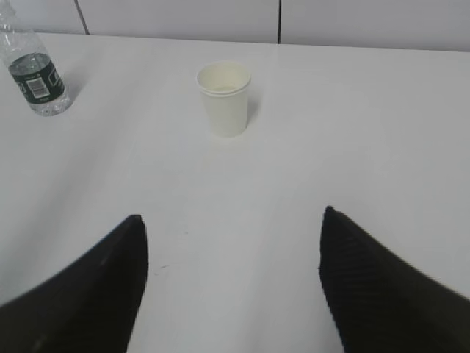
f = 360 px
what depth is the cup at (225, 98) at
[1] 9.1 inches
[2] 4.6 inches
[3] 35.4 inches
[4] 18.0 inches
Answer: 4
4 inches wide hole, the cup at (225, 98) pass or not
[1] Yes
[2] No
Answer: 1
